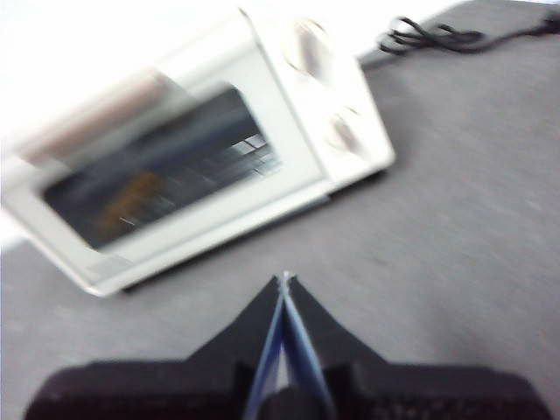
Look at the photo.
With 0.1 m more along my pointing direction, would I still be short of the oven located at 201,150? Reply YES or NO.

YES

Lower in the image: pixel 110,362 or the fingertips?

pixel 110,362

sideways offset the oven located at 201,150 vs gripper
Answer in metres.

left by 0.08 m

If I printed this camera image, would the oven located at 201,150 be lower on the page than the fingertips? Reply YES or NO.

NO

